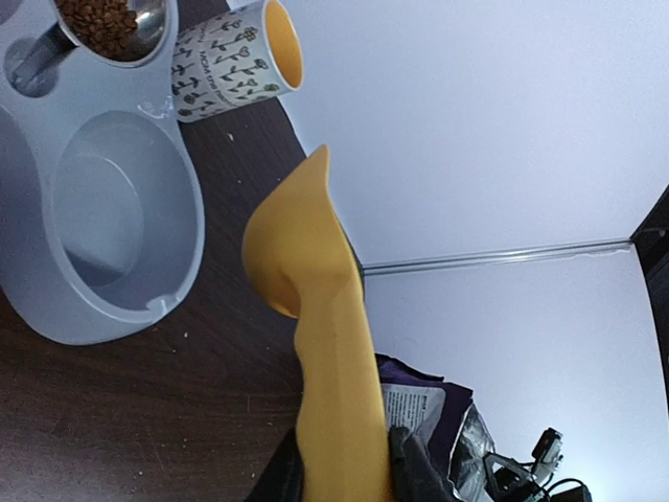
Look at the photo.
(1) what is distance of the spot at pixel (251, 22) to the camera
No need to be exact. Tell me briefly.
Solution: Estimated at 215 mm.
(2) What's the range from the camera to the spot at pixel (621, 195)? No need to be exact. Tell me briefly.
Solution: About 772 mm from the camera.
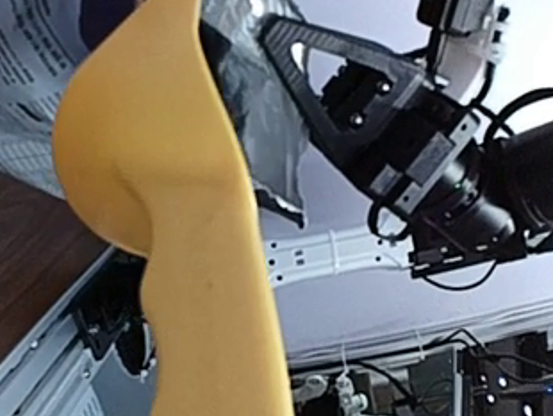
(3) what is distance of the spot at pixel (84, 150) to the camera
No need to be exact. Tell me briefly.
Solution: Estimated at 132 mm.
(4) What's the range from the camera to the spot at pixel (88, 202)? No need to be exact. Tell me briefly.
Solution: About 136 mm from the camera.
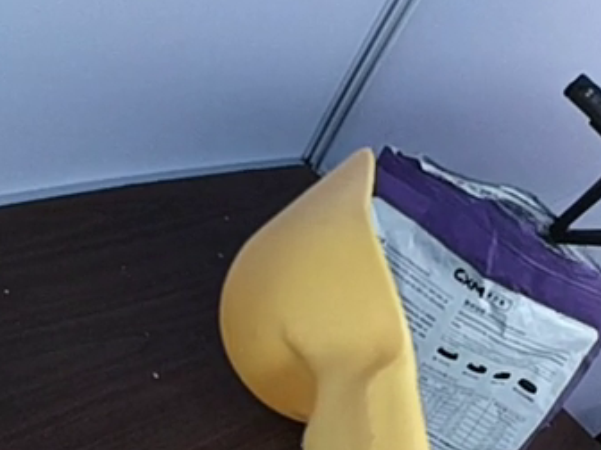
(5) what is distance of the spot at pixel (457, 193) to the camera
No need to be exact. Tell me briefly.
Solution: Estimated at 451 mm.
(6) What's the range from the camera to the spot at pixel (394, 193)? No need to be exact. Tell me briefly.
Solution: About 476 mm from the camera.
